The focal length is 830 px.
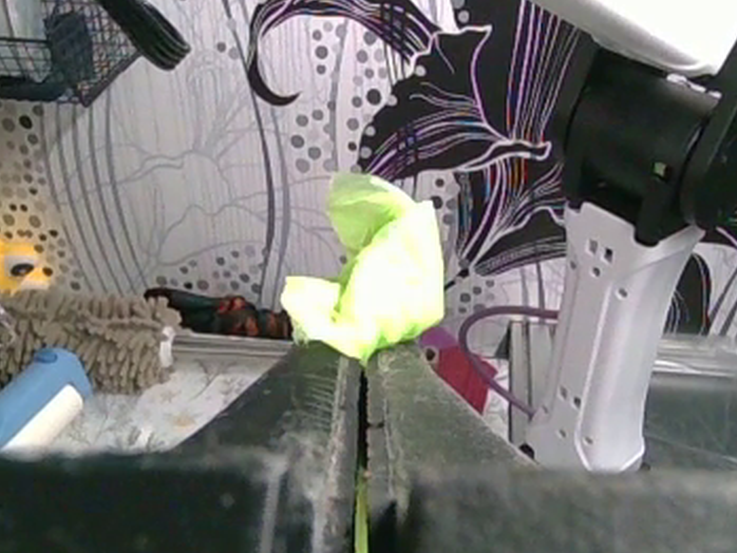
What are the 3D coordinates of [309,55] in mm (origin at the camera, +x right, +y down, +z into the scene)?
(-57, -212, 773)

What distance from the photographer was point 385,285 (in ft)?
0.418

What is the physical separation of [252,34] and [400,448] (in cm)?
74.0

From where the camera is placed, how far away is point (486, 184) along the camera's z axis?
32.39 inches

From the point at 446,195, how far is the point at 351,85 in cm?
15.0

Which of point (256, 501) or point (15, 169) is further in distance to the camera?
point (15, 169)

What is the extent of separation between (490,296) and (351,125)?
24.5cm

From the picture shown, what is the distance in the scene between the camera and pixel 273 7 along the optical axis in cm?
75.0

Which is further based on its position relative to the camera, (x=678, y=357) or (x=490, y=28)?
(x=678, y=357)

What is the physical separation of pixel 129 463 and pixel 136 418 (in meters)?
0.804

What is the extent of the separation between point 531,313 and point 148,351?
397 mm

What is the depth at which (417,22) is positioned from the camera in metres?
0.738

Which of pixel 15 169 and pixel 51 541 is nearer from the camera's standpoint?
pixel 51 541

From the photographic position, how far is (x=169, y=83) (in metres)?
0.813

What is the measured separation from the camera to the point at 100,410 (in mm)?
807

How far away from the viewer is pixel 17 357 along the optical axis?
2.633ft

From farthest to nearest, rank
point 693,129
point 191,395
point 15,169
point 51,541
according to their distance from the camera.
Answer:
point 15,169 → point 191,395 → point 693,129 → point 51,541

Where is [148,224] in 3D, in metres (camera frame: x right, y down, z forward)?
(-0.246, -0.059, 0.919)

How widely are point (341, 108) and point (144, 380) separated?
0.333 m

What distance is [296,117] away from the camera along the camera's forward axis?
2.668ft

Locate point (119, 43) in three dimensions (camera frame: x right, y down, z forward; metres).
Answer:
(-0.236, -0.221, 0.761)

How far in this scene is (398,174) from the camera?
832mm

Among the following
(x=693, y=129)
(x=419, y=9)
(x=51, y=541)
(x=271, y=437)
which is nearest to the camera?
(x=51, y=541)
